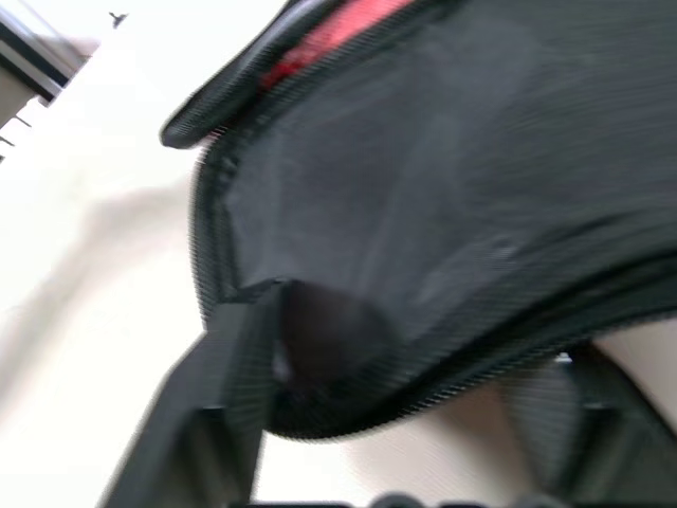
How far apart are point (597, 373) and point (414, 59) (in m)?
0.098

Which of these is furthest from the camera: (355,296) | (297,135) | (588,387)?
(297,135)

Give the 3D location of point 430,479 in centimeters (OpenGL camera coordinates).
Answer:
(2.6, -6.2, -11.4)

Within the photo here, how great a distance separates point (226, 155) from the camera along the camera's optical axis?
146mm

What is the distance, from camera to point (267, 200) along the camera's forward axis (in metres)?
0.127

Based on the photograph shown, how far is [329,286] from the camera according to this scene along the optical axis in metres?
0.099

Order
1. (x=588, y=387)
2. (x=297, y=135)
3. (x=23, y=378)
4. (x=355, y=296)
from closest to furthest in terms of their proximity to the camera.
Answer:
1. (x=588, y=387)
2. (x=355, y=296)
3. (x=297, y=135)
4. (x=23, y=378)

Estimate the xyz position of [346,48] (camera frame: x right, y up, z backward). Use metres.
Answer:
(0.004, 0.067, -0.137)

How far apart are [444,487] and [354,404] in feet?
0.189

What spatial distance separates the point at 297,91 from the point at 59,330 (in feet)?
0.704

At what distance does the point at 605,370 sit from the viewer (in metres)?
0.062

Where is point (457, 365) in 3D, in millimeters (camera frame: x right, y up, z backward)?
(20, -19, -69)

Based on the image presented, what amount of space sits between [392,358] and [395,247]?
2.8cm

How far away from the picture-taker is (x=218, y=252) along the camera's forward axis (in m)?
0.122

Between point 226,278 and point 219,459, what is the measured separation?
0.060 meters

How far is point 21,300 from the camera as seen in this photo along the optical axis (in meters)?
0.292

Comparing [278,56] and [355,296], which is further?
[278,56]

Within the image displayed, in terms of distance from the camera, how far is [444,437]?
11.6cm

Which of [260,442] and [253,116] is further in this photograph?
[253,116]

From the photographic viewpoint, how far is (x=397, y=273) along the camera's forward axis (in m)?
0.091

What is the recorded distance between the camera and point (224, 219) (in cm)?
13.1

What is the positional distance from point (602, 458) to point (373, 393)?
0.035m

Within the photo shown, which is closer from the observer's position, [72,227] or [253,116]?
[253,116]
